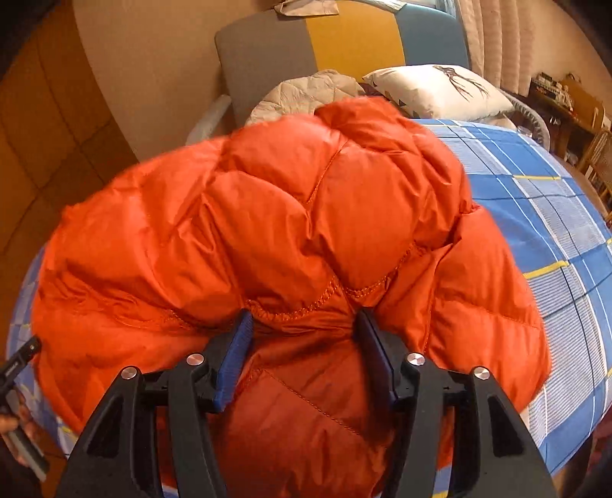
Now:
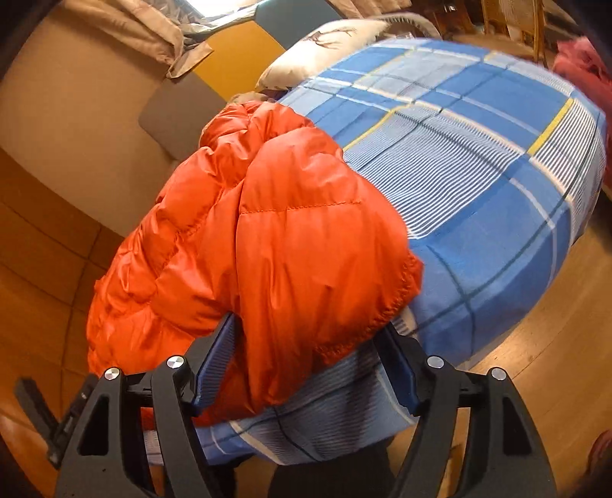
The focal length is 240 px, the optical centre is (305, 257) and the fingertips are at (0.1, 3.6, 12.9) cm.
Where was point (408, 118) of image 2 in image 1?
[567, 284]
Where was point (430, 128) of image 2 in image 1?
[579, 316]
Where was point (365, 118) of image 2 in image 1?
[536, 247]
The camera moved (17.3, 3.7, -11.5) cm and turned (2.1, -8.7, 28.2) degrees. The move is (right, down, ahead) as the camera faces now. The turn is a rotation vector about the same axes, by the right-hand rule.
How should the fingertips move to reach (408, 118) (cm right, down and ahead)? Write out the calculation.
Match in image 1: (567, 284)
Lens distortion: too large to triangulate
Estimated depth ≈ 20.6 cm
Right of the camera ≈ 11.0 cm
Down from the camera ≈ -14.7 cm
From the fingertips = (right, down, depth) - fingertips = (11.0, -14.7, 20.6) - (0.1, 3.6, 12.9) = (10.9, -18.3, 7.7) cm
If I closed now, would that point be between the fingertips? no
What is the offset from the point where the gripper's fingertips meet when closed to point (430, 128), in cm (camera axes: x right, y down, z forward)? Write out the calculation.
Match in image 1: (579, 316)
Lens distortion: too large to triangulate
Estimated depth ≈ 17.8 cm
Right of the camera ≈ 11.8 cm
Down from the camera ≈ -12.0 cm
From the fingertips = (right, down, depth) - fingertips = (11.8, -12.0, 17.8) - (0.1, 3.6, 12.9) = (11.7, -15.6, 4.9) cm
If I closed now, would that point be between the fingertips? no
